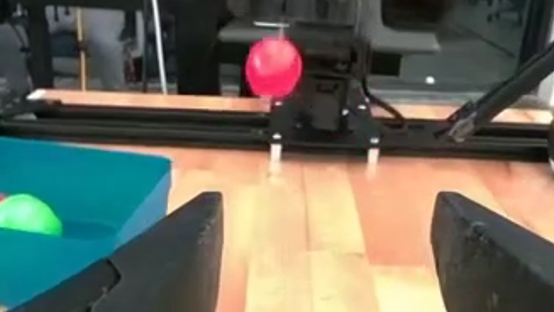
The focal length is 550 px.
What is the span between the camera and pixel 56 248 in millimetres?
337

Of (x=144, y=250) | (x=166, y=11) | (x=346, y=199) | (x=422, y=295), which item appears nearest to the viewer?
(x=144, y=250)

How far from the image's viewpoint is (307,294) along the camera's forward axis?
1.312ft

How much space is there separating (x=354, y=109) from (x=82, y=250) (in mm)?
398

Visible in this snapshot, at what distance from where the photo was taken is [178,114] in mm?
668

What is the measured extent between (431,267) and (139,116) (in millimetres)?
389

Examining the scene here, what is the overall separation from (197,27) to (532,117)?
1.727 ft

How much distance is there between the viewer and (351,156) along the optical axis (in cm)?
61.3

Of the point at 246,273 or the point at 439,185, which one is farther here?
the point at 439,185

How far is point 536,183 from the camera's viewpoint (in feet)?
1.874

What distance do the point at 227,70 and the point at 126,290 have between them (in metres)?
0.890

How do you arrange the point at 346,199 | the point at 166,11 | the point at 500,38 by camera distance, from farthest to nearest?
the point at 500,38 → the point at 166,11 → the point at 346,199

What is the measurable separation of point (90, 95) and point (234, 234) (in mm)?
386

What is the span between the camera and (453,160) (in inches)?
24.41

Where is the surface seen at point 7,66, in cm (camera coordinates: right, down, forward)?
(-165.0, -54.6, 333.0)

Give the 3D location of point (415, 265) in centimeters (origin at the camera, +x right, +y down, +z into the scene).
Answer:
(10.9, 8.5, 43.5)

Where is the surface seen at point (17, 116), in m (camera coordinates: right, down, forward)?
(-0.300, -0.046, 0.634)

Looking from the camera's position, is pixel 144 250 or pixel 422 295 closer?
pixel 144 250

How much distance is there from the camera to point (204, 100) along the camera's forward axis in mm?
754

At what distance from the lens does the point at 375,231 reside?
1.563 feet

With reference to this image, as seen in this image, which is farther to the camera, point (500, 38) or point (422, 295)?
point (500, 38)

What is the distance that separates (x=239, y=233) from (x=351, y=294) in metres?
0.114

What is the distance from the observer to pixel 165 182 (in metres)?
0.422
